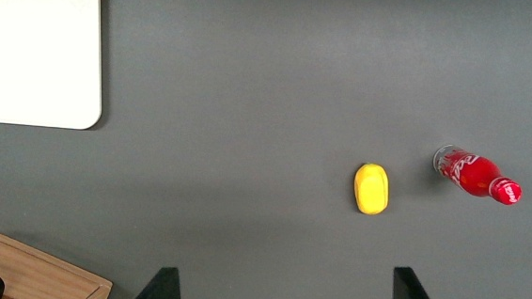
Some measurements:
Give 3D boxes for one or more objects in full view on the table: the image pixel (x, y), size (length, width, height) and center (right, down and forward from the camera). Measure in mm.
red soda bottle: [477, 175]; [44, 41, 181]; [264, 27, 456] mm
yellow plastic object: [371, 180]; [75, 46, 42]; [159, 59, 545] mm

